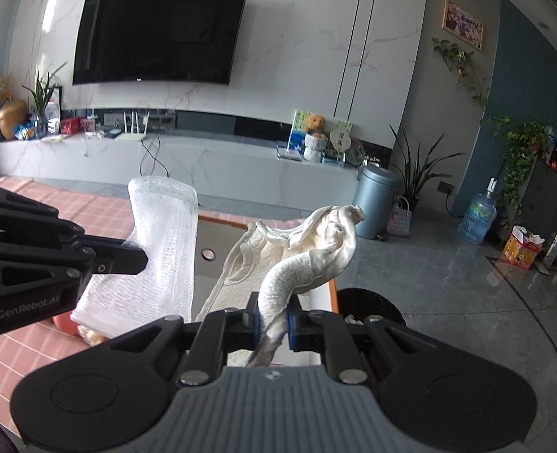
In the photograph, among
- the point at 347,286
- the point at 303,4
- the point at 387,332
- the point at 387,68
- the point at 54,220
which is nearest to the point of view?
the point at 387,332

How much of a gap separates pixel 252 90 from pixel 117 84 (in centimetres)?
98.6

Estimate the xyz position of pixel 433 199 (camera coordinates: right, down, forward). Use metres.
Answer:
(1.275, -0.232, 1.971)

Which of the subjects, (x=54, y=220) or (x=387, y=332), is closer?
(x=387, y=332)

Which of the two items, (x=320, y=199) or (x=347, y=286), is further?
(x=320, y=199)

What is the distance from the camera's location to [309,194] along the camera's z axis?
5.451 ft

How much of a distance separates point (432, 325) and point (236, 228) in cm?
104.7

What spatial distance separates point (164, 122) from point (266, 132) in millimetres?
698

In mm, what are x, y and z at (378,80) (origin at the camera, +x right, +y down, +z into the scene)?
(667, -980, 1535)

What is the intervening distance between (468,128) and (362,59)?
3.374 ft

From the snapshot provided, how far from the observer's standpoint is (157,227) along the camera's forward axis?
0.647 ft

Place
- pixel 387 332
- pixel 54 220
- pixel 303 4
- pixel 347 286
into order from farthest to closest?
1. pixel 303 4
2. pixel 347 286
3. pixel 54 220
4. pixel 387 332

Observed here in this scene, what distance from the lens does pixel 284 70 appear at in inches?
59.61

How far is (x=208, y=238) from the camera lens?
40.1 cm

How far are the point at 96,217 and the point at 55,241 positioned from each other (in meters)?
0.483

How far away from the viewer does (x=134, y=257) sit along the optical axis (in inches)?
6.64

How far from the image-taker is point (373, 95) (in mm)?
1588

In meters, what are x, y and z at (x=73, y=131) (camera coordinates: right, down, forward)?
(-1.553, -0.738, 1.532)

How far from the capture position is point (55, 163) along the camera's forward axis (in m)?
1.450

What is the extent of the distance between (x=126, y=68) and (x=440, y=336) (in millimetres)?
2286

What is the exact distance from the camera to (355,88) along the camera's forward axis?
5.147 feet

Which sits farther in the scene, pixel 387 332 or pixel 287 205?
pixel 287 205

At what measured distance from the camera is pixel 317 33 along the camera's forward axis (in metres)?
1.389
